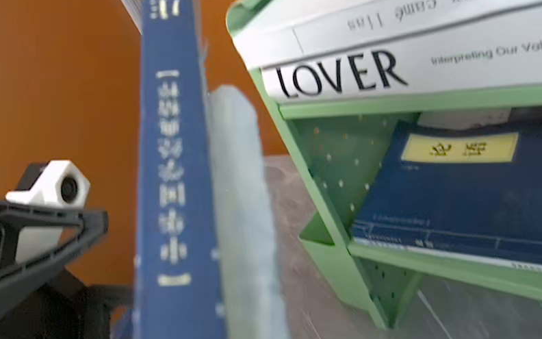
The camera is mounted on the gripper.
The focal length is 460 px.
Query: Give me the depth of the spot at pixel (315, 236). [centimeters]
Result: Roughly 54.7 cm from the viewpoint.
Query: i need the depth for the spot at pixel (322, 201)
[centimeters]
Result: Around 43.4 cm.
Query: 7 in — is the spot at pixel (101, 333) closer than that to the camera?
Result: no
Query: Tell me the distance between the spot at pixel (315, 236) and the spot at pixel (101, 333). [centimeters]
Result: The distance is about 29.3 cm.
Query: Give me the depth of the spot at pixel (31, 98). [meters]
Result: Its depth is about 0.686 m.
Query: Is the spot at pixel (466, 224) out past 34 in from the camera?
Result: no
